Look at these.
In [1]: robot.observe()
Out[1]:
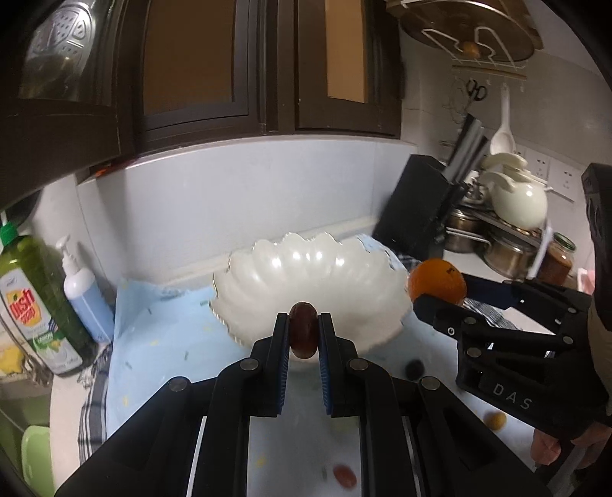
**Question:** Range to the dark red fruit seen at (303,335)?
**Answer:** roughly 116 millimeters

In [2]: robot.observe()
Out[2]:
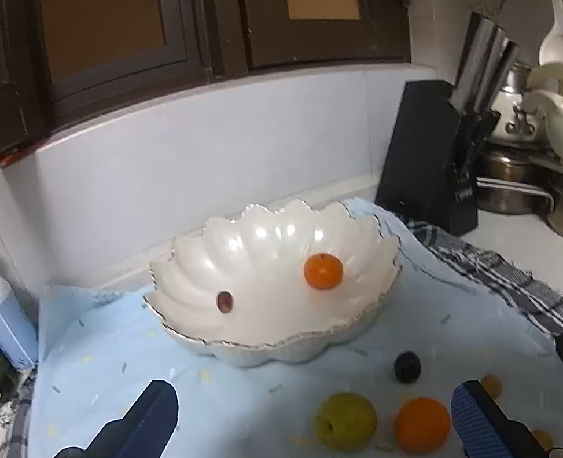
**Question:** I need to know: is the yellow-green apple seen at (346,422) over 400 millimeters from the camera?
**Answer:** no

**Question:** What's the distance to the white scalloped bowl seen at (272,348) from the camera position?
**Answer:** roughly 278 millimeters

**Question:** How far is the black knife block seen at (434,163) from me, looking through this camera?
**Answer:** roughly 466 millimeters

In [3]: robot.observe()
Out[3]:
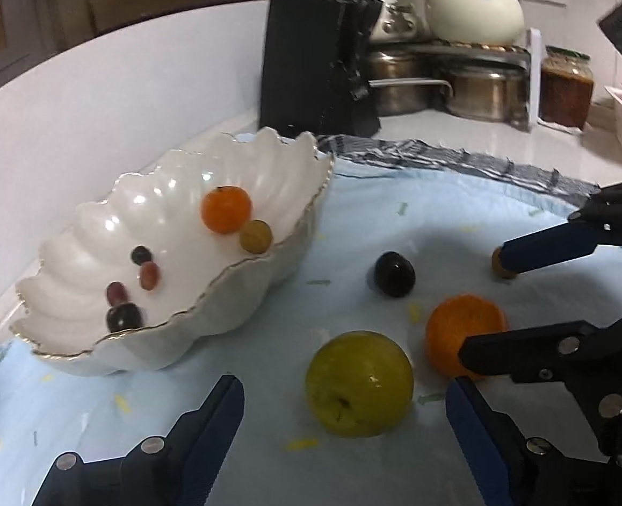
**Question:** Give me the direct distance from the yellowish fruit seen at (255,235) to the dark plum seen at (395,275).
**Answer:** roughly 110 millimeters

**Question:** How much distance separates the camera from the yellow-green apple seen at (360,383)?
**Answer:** roughly 123 millimeters

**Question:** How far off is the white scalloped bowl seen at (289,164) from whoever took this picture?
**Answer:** roughly 292 millimeters

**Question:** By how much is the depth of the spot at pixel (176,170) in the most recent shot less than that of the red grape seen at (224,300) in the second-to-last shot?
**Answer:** 63 millimeters

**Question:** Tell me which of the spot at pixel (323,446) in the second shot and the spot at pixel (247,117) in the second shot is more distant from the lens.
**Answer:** the spot at pixel (247,117) in the second shot

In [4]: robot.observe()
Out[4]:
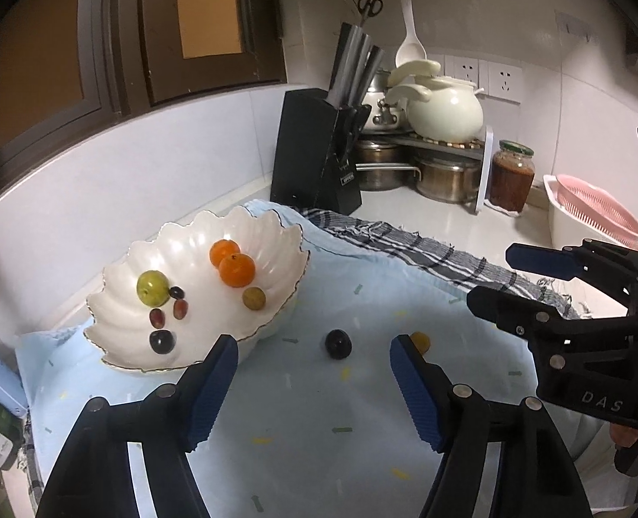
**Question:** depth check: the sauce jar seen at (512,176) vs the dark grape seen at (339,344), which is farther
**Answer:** the sauce jar

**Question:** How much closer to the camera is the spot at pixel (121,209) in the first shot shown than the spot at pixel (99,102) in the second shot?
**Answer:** 219 millimeters

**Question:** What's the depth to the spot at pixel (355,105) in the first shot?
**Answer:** roughly 479 millimeters

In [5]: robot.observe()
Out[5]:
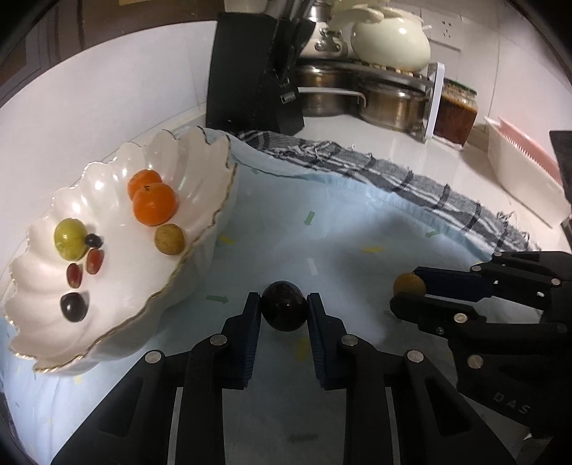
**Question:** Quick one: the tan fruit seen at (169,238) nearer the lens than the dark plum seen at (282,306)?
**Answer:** no

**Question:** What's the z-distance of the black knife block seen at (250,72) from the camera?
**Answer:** roughly 239 millimeters

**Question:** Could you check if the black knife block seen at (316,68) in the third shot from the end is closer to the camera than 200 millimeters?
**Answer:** no

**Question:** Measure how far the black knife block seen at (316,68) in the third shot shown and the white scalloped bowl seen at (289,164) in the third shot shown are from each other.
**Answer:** roughly 175 millimeters

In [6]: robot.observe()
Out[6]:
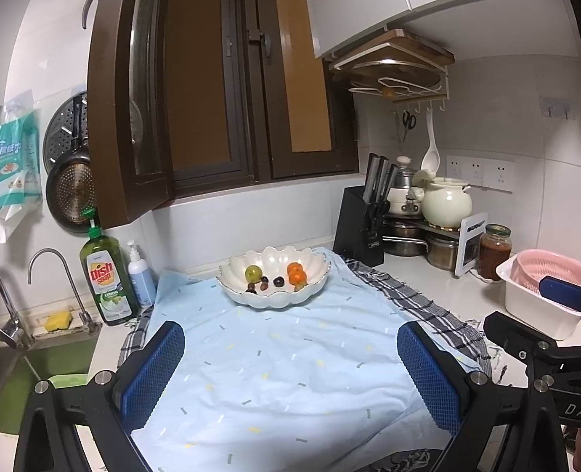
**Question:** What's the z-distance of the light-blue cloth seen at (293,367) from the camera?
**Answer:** roughly 396 millimeters

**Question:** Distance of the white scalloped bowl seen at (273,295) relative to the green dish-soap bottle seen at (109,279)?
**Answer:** roughly 403 millimeters

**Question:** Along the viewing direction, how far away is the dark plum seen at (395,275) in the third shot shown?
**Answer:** roughly 197 millimeters

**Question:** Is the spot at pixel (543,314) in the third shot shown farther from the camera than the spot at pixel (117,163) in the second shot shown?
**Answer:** no

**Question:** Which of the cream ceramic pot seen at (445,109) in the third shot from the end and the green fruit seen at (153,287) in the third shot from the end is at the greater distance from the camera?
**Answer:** the cream ceramic pot

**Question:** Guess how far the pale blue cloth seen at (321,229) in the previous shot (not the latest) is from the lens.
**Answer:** roughly 184 millimeters

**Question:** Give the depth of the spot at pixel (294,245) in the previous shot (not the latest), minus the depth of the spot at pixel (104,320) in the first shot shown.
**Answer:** -87 millimeters

